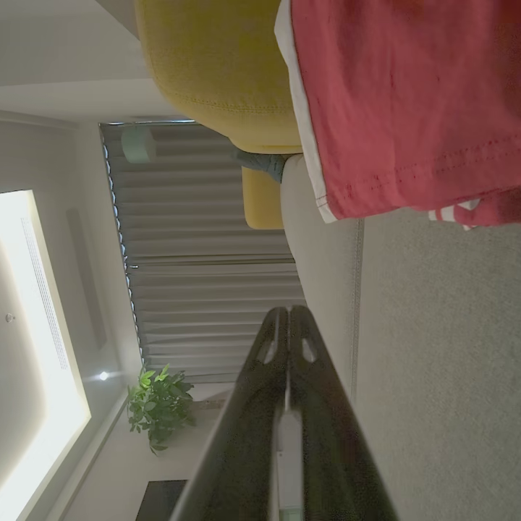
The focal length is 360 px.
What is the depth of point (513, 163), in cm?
12.9
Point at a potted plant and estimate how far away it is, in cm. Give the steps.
Location: (158, 396)
Opposite edges: (138, 378), (180, 428)
Size in the image = √((180 - 138)² + (428 - 378)²) = 65 px
Physical size ≈ 67.2 cm
Distance = focal length × physical size / size in the image = 360 × 67.2 / 65 = 372.2 cm
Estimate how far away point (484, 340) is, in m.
0.18
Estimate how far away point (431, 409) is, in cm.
24.3
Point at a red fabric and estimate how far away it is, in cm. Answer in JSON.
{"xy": [444, 80], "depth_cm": 13.1}
